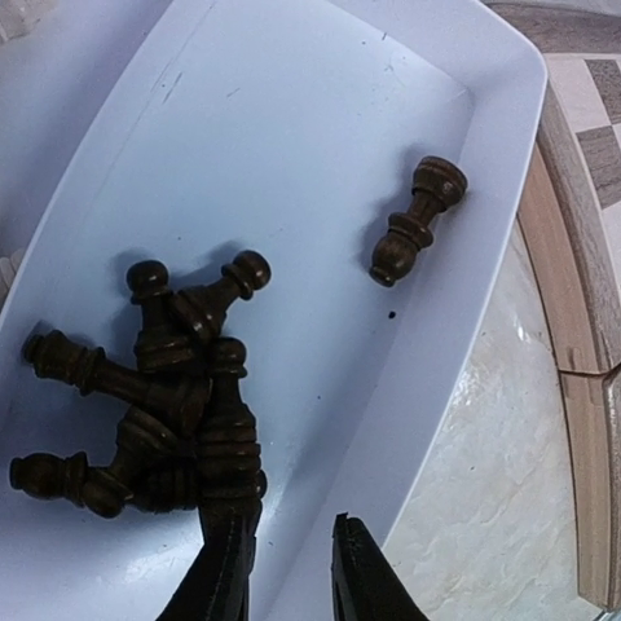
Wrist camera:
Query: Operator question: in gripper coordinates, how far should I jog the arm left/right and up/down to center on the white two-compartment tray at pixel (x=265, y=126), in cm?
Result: 0.6cm to the left / 8.0cm up.
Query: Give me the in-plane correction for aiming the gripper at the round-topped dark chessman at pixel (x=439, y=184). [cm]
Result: 4.6cm to the right / 6.5cm up.
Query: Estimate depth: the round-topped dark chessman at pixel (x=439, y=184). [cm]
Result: 12.9cm.
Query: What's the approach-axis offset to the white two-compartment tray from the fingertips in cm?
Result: 7.7cm.
